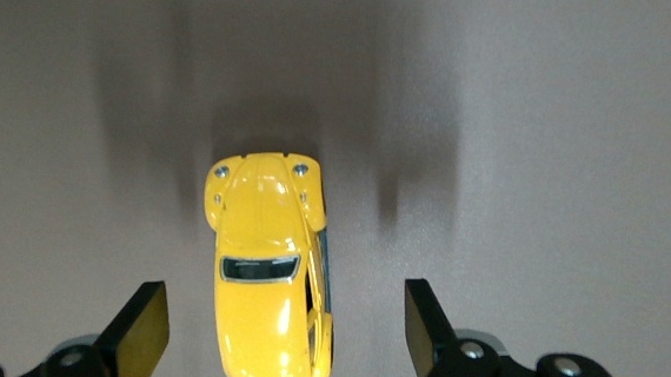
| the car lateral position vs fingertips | 0.6 centimeters to the left |
